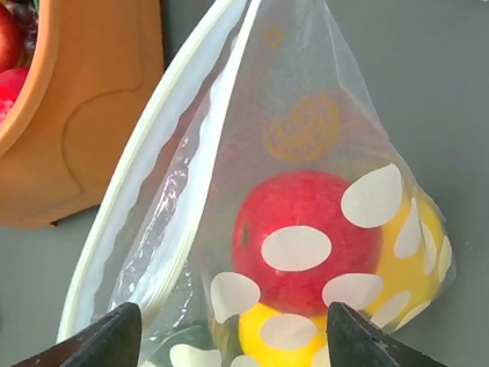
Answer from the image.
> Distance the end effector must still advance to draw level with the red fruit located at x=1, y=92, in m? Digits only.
0.214
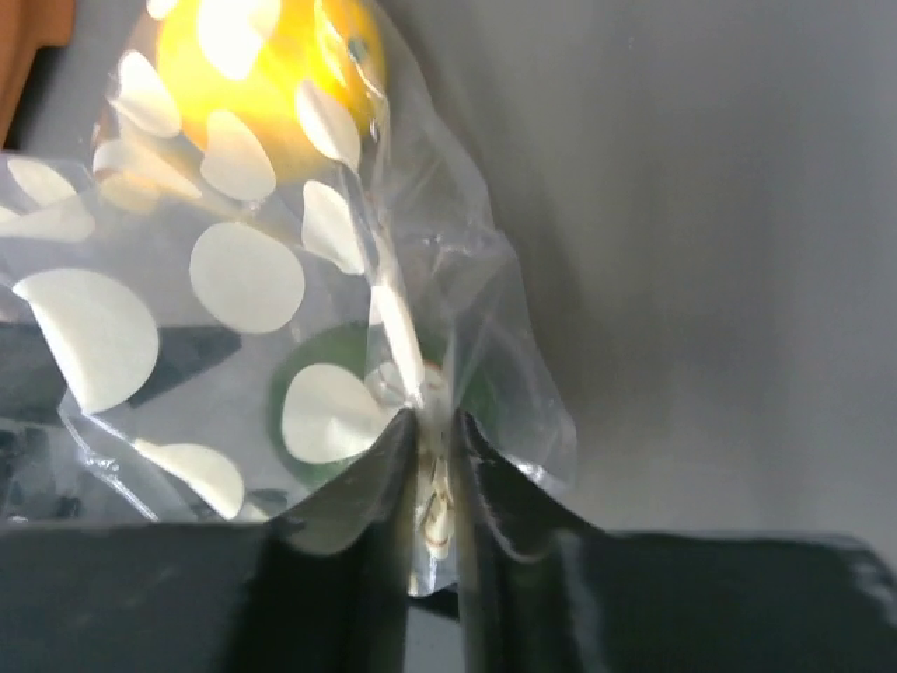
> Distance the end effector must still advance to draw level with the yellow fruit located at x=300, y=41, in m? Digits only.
0.100
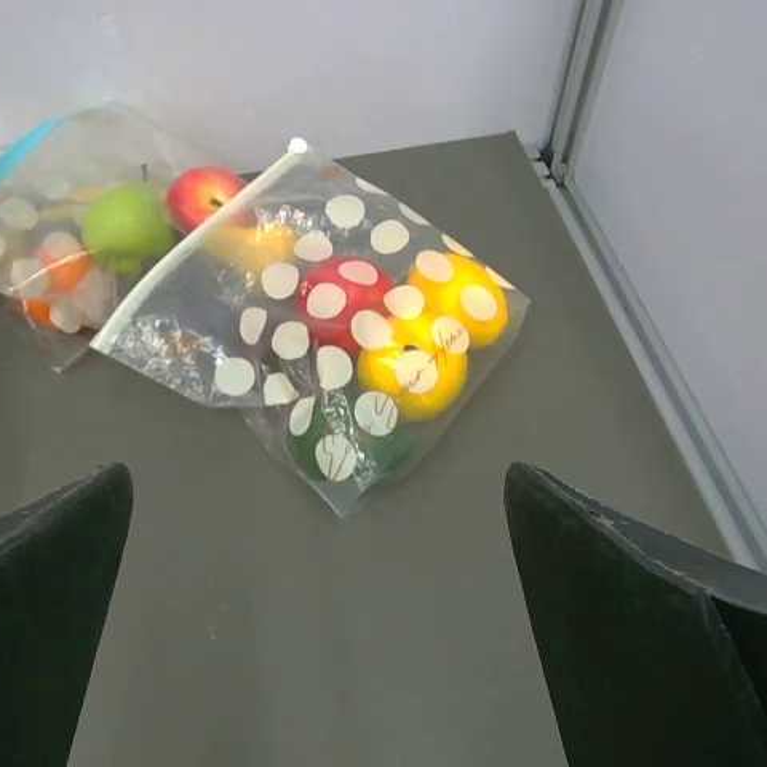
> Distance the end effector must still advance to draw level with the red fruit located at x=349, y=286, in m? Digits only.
0.262
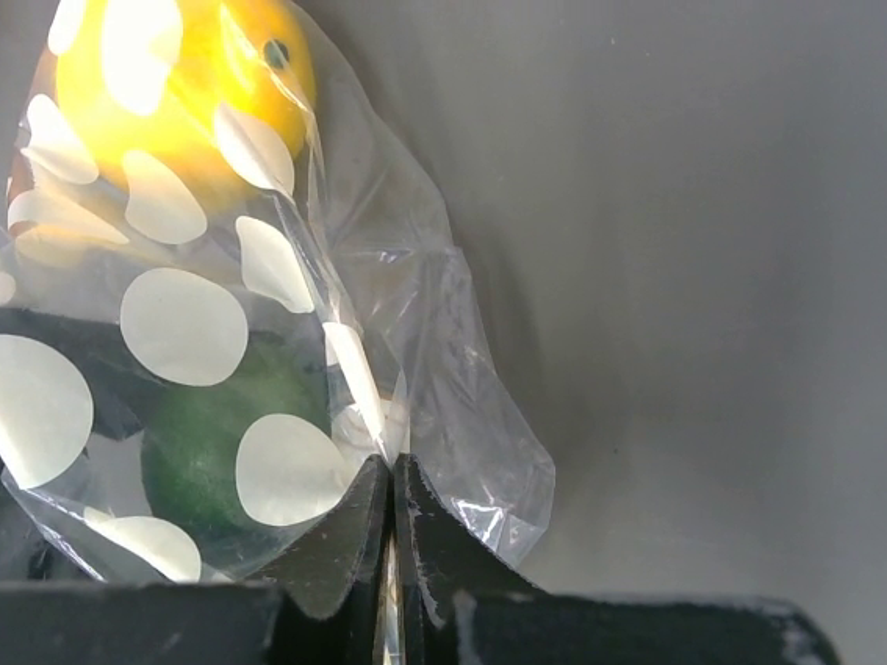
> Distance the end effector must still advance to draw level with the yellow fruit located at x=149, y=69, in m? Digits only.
0.101
